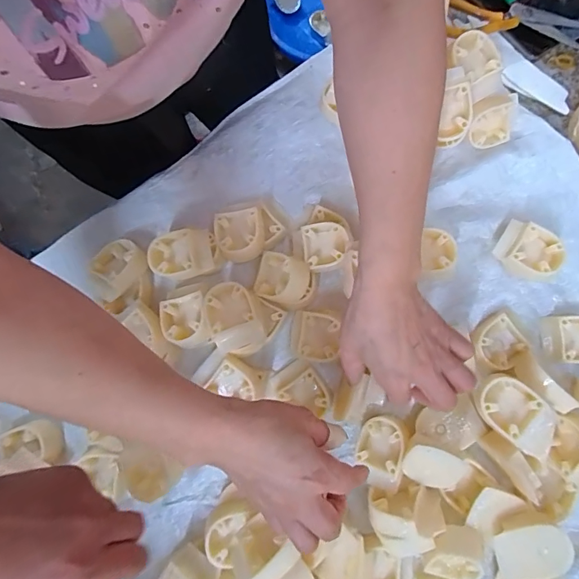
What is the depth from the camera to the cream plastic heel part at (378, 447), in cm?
39.3
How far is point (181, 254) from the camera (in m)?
0.41
